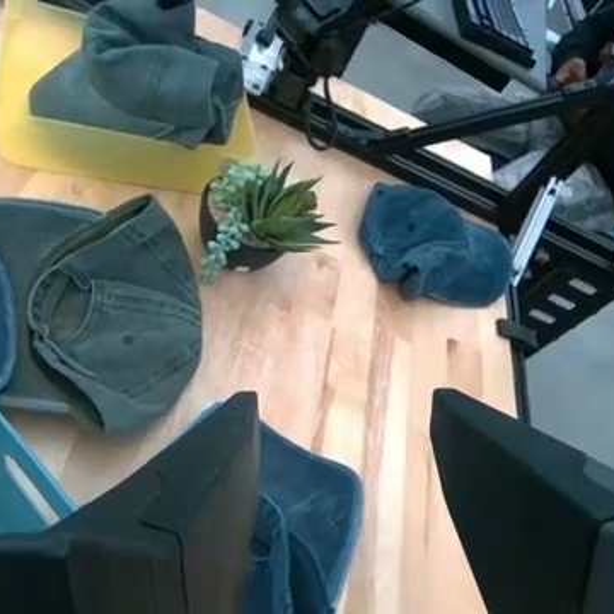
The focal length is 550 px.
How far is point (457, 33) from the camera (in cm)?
103.4
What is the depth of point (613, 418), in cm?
208.9
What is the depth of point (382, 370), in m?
0.57
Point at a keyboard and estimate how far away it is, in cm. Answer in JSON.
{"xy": [490, 24], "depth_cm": 102.7}
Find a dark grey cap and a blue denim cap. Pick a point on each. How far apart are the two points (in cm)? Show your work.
Dark grey cap: at (99, 266), depth ≈ 45.5 cm
Blue denim cap: at (440, 254), depth ≈ 63.0 cm
Difference across the image ≈ 33.1 cm
Depth difference = 63.0 − 45.5 = 17.5 cm
Distance = √(difference across the image² + depth difference²) = √(33.1² + 17.5²) = 37.4 cm
